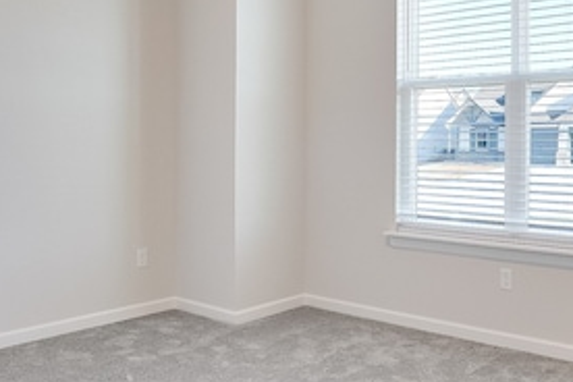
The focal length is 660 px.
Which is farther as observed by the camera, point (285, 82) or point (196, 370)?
point (285, 82)

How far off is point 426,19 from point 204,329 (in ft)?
7.73

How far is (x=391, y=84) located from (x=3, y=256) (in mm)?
2477

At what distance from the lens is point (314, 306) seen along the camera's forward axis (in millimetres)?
4669

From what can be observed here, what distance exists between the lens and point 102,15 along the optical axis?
14.0 feet

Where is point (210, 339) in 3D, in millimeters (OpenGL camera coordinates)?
(-416, -848, -4024)

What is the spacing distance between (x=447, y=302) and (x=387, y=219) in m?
0.65

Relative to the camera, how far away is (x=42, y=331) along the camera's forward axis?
4174 mm

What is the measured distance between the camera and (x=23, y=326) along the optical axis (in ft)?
13.5

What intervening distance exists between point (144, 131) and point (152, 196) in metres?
0.44

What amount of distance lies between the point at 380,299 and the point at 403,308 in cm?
18

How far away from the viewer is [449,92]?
3.89 metres

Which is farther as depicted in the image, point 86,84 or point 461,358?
point 86,84

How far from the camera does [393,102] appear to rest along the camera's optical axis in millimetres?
4122

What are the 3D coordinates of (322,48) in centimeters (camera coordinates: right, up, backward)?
(26, 99, -448)

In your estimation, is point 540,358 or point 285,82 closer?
point 540,358

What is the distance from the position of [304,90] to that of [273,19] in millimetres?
550

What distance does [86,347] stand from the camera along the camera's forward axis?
3977 mm

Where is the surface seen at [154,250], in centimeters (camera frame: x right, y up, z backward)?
(-86, -38, -466)

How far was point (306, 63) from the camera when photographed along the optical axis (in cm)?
459

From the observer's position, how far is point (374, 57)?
13.8 feet
